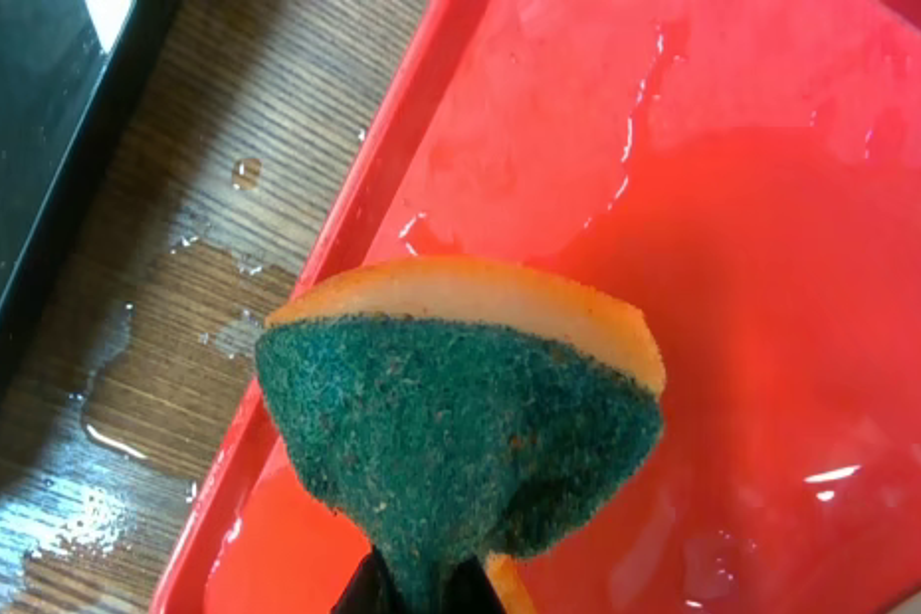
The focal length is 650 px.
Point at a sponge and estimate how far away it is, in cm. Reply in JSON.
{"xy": [464, 375], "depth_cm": 7.5}
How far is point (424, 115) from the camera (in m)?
0.175
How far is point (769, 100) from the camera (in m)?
0.184
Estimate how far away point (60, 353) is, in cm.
18.4
